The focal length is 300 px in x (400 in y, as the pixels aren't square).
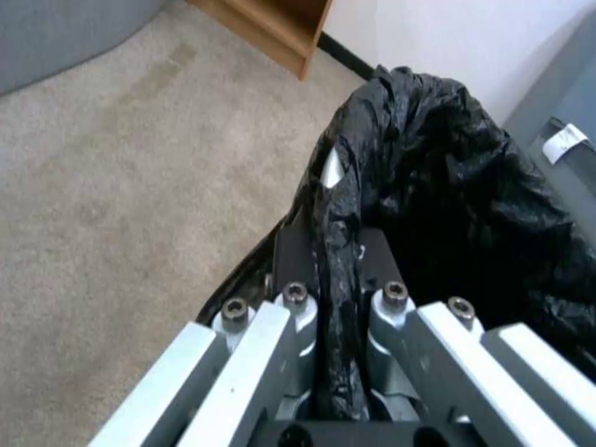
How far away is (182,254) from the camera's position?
1.464ft

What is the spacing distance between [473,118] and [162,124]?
1.799ft

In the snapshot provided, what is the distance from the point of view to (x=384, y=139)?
0.155 m

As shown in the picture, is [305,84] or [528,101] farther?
[528,101]

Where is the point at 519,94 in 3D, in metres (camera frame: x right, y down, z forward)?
(0.876, -0.379, 1.190)

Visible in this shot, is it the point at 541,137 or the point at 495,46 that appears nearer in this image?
the point at 541,137

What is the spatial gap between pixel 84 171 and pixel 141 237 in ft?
0.391

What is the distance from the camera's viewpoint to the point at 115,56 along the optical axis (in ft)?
2.010

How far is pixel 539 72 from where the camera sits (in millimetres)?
1144

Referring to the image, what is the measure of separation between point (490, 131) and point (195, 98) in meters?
0.620

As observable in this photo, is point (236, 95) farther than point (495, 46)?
No

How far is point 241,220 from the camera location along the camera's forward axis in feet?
1.758

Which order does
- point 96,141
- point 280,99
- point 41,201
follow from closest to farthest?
1. point 41,201
2. point 96,141
3. point 280,99

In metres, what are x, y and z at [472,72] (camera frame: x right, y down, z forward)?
(0.680, -0.440, 1.177)

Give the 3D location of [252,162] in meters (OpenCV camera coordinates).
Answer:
(-0.095, -0.093, 0.636)

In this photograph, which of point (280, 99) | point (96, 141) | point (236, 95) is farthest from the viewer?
point (280, 99)

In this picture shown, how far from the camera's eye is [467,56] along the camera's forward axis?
1.154 metres

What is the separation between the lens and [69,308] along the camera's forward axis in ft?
1.125

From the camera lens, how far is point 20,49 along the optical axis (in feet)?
1.451

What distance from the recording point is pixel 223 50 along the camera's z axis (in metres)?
0.836

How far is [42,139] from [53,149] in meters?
0.019

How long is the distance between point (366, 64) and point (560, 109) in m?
0.686
